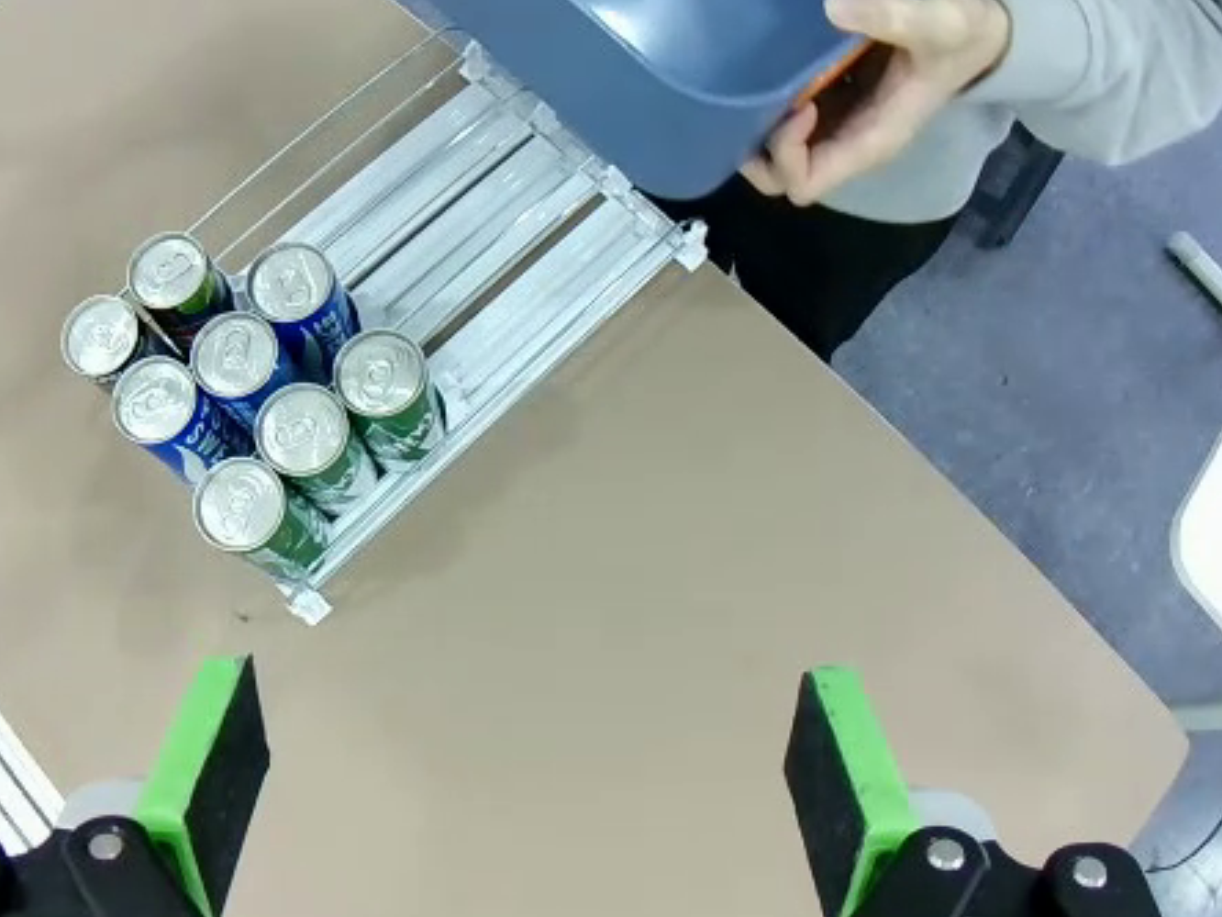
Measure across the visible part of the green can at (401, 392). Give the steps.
Real span: about 4.6 cm
Edges: (354, 418), (429, 377)
Span in pixels = sqrt((429 - 354)^2 + (418 - 377)^2) = 85 px
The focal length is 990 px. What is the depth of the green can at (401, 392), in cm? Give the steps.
Distance = focal length * real span / span in pixels = 990 * 4.6 / 85 = 53.6 cm
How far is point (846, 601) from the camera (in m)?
0.630
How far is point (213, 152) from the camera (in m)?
0.743
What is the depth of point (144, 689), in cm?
62.4
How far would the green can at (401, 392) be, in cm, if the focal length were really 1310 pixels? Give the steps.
Distance = focal length * real span / span in pixels = 1310 * 4.6 / 85 = 70.9 cm
